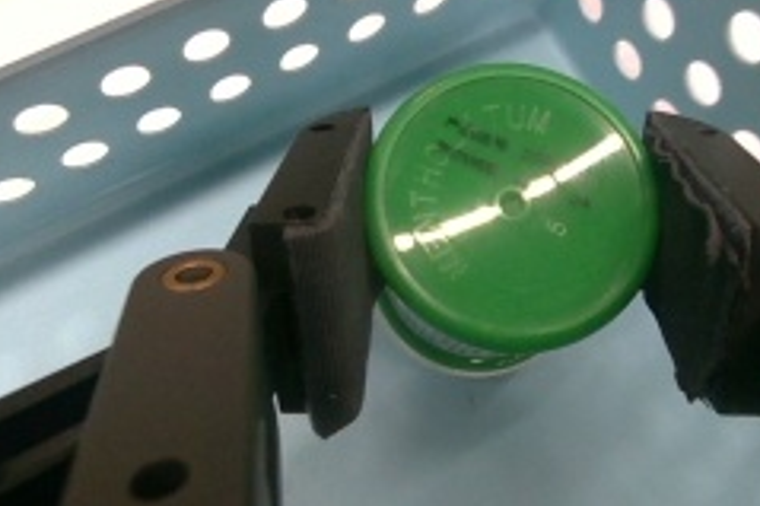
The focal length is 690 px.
Q1. what is distance of the round green plastic lid at pixel (510,173) to the camera
A1. About 0.090m.

Q2. With the gripper opened to 0.05m, will the round green plastic lid at pixel (510,173) fit between the fingers?
A2. yes

